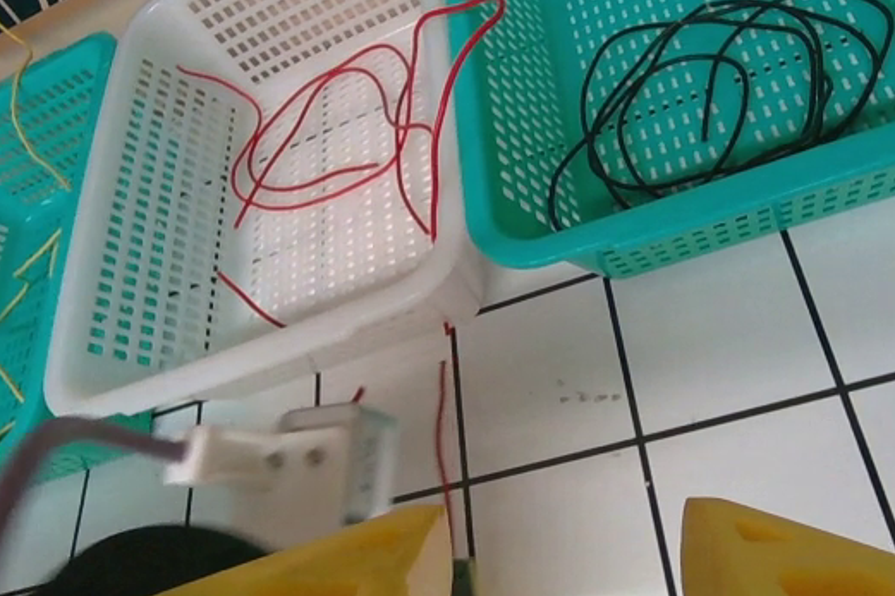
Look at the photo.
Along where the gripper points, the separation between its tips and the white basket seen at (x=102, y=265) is 0.312m.
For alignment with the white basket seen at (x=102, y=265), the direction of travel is left.
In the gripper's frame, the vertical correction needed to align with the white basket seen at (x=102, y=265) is 0.101m down.
